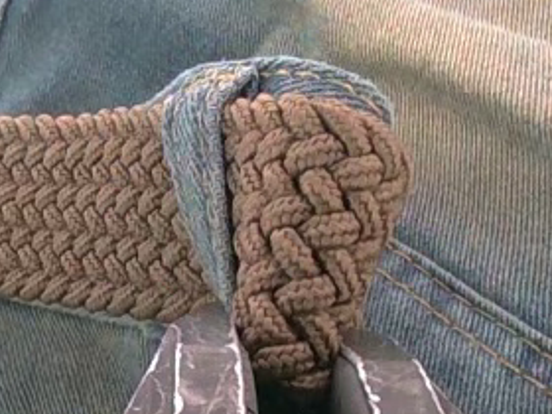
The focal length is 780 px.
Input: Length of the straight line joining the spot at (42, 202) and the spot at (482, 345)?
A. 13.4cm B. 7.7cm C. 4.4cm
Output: B. 7.7cm
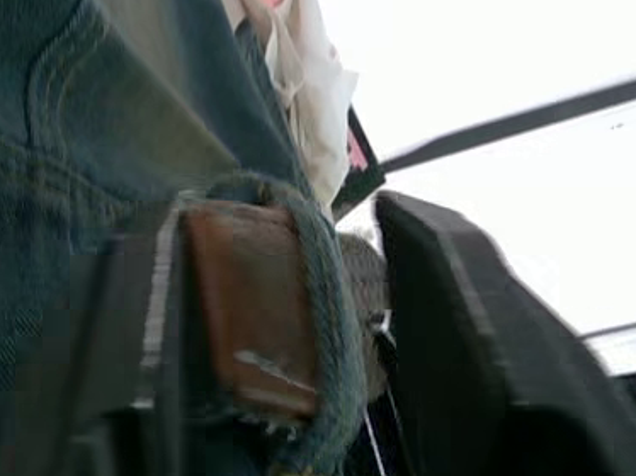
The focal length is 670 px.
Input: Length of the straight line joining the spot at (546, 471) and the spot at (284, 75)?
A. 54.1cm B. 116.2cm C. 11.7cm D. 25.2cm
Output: A. 54.1cm
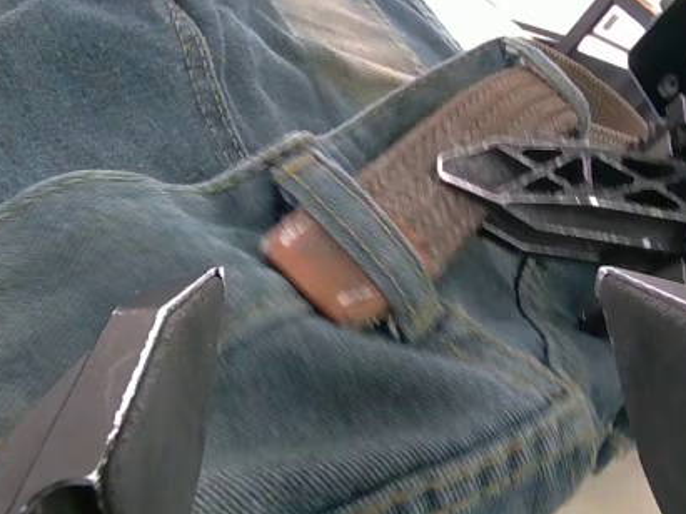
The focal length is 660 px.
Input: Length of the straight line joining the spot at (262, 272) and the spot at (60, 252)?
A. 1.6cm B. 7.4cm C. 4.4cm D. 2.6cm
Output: C. 4.4cm
